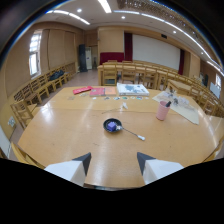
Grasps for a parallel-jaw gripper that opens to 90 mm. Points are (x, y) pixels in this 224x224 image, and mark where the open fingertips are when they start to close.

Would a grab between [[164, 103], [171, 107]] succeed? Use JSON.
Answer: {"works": true}

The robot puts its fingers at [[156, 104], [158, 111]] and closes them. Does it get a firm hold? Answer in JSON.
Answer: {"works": false, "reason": "slips"}

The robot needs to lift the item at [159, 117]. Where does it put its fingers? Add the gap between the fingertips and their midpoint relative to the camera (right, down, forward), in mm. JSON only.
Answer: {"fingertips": [[165, 103], [169, 110]], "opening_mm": 77, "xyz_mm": [335, -35, 454]}

